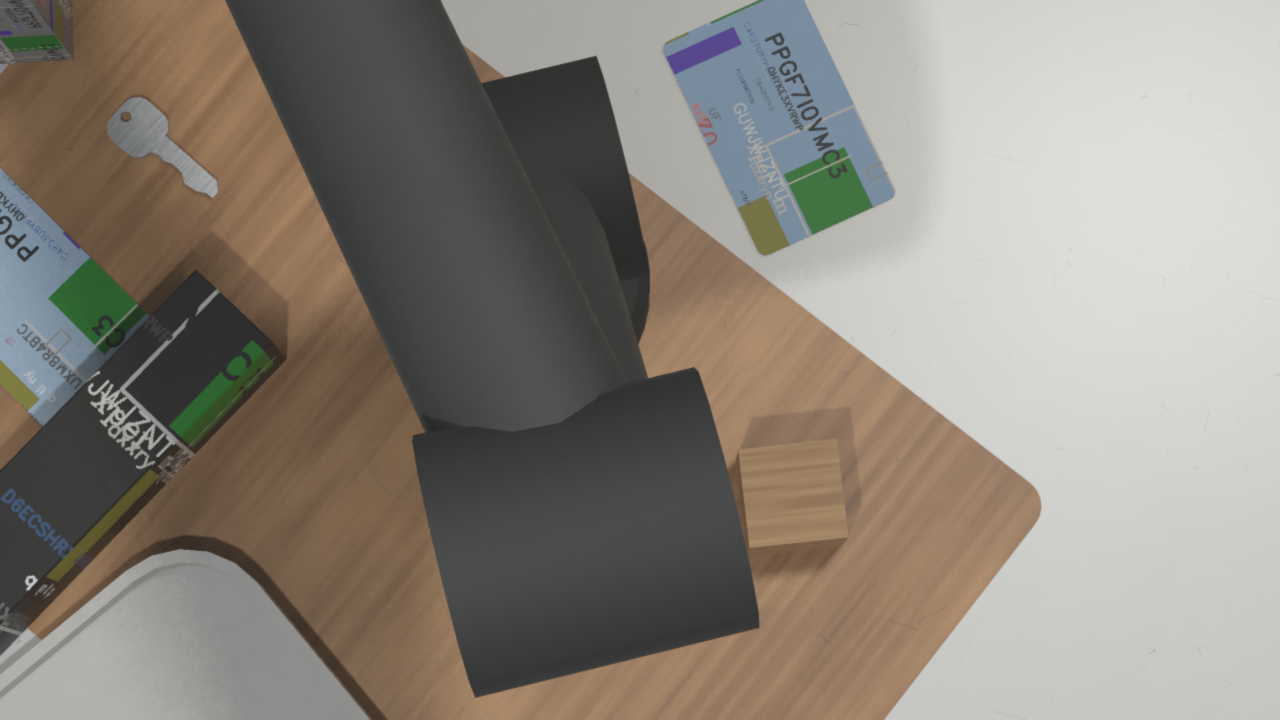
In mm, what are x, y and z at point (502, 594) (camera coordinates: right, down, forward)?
(-34, 57, 763)

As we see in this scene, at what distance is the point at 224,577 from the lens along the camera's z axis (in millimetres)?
1094

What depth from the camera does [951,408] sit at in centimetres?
110.6

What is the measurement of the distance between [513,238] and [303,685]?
0.333 metres

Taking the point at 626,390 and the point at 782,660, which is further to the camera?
the point at 782,660

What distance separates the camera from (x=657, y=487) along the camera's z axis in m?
0.764

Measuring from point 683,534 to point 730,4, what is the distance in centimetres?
40.4

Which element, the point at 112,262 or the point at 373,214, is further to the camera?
the point at 112,262

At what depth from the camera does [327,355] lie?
1.109 metres

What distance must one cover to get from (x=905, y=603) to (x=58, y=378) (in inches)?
12.17

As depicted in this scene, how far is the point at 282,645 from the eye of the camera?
1090mm

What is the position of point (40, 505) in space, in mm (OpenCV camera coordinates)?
(-203, 49, 1058)

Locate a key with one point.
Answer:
(156, 141)

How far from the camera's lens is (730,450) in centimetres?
110.3

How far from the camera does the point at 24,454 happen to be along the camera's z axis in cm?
106.1

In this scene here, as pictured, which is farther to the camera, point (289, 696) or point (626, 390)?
point (289, 696)

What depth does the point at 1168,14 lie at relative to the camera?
112.7 cm

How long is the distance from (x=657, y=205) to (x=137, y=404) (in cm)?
19.8
